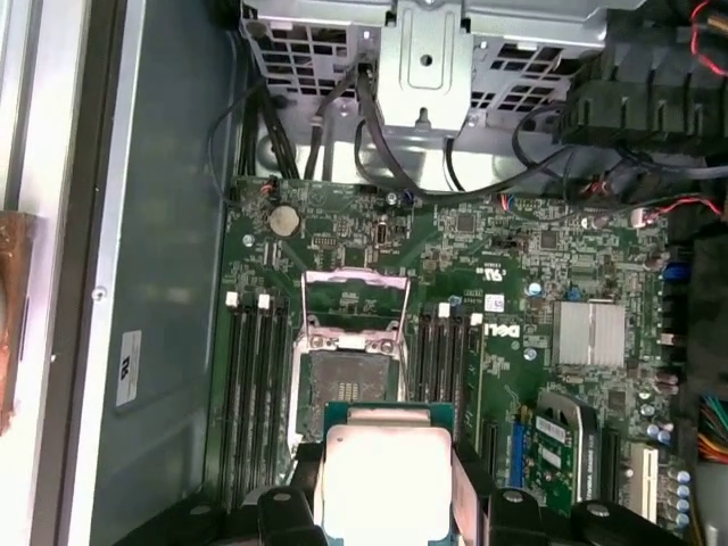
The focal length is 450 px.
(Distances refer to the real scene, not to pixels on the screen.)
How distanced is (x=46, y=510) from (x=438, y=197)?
9.82 inches

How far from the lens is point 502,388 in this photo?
302 millimetres

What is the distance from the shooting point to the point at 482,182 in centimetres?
32.4

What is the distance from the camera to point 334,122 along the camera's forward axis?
0.324m

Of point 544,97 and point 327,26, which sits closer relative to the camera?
point 327,26

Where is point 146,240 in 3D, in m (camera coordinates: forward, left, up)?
(0.198, 0.095, 0.016)

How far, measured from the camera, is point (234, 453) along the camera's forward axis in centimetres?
29.3

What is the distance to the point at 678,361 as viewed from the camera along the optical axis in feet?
0.979

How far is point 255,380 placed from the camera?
29.6 cm

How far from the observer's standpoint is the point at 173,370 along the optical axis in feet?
0.784

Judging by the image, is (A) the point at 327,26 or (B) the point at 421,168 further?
(B) the point at 421,168

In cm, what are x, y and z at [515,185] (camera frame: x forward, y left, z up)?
(32.3, -11.0, 6.6)

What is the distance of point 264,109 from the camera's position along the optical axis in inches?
12.46

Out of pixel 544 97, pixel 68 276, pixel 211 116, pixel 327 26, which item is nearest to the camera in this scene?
pixel 68 276

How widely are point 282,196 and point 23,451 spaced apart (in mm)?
255

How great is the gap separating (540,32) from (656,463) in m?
0.273

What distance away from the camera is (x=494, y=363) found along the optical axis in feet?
0.993

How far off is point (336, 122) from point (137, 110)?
185 millimetres

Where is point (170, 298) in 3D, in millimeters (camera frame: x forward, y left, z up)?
(228, 97, -11)

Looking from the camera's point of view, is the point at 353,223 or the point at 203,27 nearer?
the point at 203,27

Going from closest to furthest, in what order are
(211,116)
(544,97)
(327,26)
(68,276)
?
(68,276) < (327,26) < (211,116) < (544,97)

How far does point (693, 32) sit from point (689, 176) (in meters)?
0.073

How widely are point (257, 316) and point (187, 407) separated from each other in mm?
70
